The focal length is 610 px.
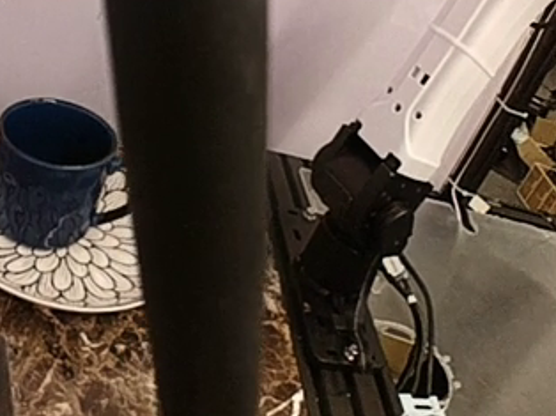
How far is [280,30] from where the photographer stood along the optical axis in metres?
0.628

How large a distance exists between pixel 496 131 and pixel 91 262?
52.7 centimetres

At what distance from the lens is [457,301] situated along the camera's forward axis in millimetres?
619

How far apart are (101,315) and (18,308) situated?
61 millimetres

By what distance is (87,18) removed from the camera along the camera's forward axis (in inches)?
22.82

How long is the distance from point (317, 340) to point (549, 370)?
281 millimetres

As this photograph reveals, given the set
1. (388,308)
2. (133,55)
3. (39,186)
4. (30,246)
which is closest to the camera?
(133,55)

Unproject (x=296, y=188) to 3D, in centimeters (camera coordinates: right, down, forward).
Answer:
(2.0, -2.1, 67.2)

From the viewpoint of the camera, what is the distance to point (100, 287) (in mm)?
434

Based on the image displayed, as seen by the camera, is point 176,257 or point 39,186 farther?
point 39,186

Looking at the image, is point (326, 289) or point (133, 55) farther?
point (326, 289)

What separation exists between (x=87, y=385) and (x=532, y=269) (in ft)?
1.924

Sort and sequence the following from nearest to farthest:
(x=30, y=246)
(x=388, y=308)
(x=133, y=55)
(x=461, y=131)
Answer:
(x=133, y=55)
(x=30, y=246)
(x=388, y=308)
(x=461, y=131)

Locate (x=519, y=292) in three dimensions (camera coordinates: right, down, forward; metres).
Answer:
(0.289, 0.104, 0.686)

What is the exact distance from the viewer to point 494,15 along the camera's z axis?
395 mm

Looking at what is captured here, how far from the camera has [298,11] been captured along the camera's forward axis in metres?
0.617

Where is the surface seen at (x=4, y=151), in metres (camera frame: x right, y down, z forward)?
(-0.188, -0.037, 0.387)

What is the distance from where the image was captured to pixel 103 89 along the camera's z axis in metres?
0.631

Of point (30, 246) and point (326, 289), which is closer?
point (30, 246)

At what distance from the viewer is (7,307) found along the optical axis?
0.393 m

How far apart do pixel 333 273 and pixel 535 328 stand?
286mm

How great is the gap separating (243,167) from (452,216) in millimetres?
762

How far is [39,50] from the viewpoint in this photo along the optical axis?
1.934 ft
